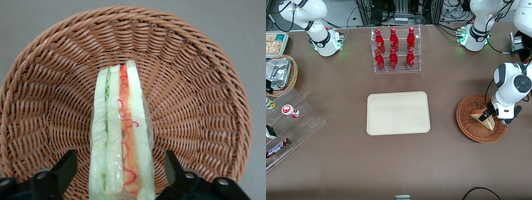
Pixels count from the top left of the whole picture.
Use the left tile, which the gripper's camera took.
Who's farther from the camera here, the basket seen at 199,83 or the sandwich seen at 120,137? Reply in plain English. Depth comparison of the basket seen at 199,83 and the sandwich seen at 120,137: the farther is the basket.
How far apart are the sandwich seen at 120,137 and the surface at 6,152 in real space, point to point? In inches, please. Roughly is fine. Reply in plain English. The Euclidean distance from the sandwich seen at 120,137 to the surface at 6,152 measures 6 in.
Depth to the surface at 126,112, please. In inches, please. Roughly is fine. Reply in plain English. From the viewpoint of this photo, the surface at 126,112 is 6 in away.
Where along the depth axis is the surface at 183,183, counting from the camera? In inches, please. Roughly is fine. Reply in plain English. Seen from the camera, the surface at 183,183 lies at a depth of 4 in.
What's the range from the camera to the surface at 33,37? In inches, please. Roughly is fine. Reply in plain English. From where the picture was taken, the surface at 33,37 is about 9 in away.
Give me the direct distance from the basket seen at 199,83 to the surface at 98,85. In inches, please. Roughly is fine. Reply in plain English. The Euclidean distance from the basket seen at 199,83 to the surface at 98,85 measures 5 in.
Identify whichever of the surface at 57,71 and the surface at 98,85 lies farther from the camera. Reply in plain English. Of the surface at 57,71 and the surface at 98,85, the more remote from the camera is the surface at 57,71.
